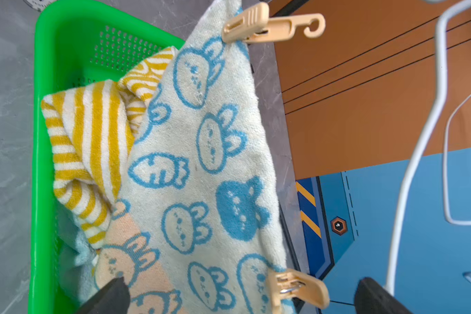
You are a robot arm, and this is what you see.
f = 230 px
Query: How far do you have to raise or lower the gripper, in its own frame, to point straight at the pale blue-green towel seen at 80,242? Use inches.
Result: Move the gripper 4.6 in down.
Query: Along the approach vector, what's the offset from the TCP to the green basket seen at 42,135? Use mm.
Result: Still 136 mm.
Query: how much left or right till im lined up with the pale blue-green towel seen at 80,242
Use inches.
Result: About 7.5 in left.
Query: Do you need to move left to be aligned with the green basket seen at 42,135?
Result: Yes
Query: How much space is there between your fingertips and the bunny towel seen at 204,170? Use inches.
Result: It measures 4.9 in.
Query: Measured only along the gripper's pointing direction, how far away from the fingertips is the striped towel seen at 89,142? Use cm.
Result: 14.0 cm in the pointing direction.
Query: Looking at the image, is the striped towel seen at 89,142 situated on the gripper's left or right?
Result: Left!
